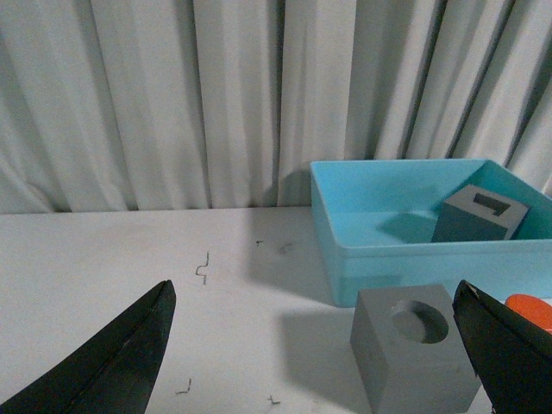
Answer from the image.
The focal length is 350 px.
Estimate the distance between the camera and the spot at (78,308).
Answer: 17.0 inches
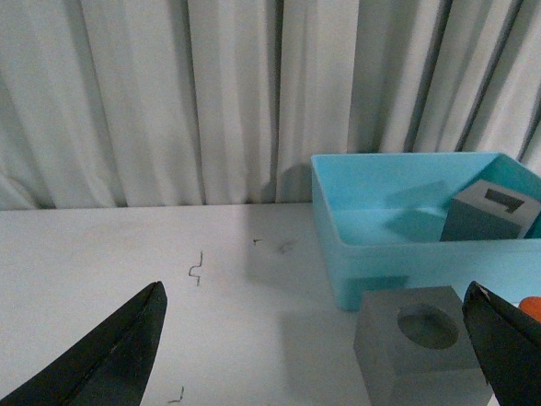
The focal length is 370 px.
Estimate the distance between the camera and the spot at (265,319).
Answer: 16.5 inches
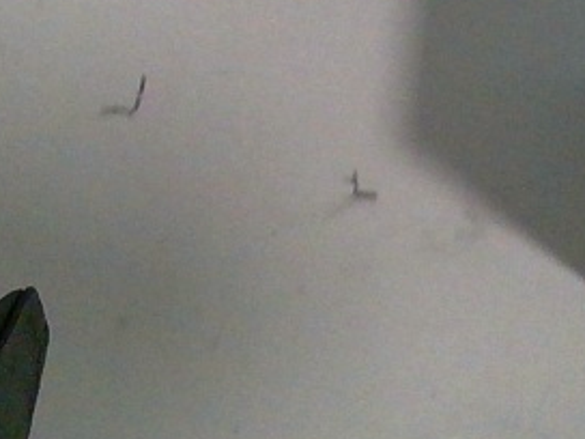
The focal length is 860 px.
Estimate the distance between the camera and the spot at (69,97).
Answer: 12.2 inches
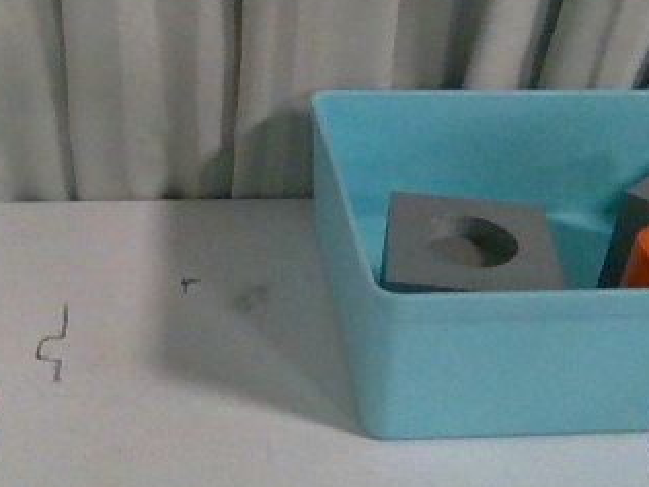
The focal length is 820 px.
Estimate the distance between the camera and the spot at (323,40).
Answer: 21.8 inches
